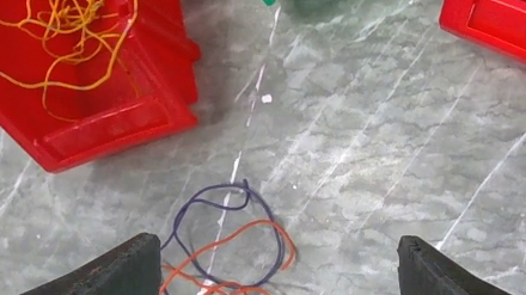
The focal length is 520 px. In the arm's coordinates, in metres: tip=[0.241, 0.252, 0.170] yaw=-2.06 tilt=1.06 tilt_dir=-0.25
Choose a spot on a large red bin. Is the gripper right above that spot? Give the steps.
Large red bin: pixel (102, 120)
Where the gripper would land: (396, 249)
Gap right in the picture ≈ -0.171 m
Gap up in the picture ≈ 0.080 m
Picture right, in the arm's axes = (cos(yaw), sin(yaw)) = (cos(-2.06), sin(-2.06)) = (-0.470, -0.883)
Picture up, in the arm's axes = (-sin(yaw), cos(yaw)) = (0.883, -0.470)
Move = gap right · picture right + gap up · picture up = -0.171 · (-0.470, -0.883) + 0.080 · (0.883, -0.470) = (0.151, 0.113) m
Target = tip + move = (0.241, 0.252) + (0.151, 0.113) = (0.392, 0.365) m
Length of the move = √(0.151² + 0.113²) = 0.189 m
Lined up (within 0.02 m)? 0.189 ≥ 0.02, so no
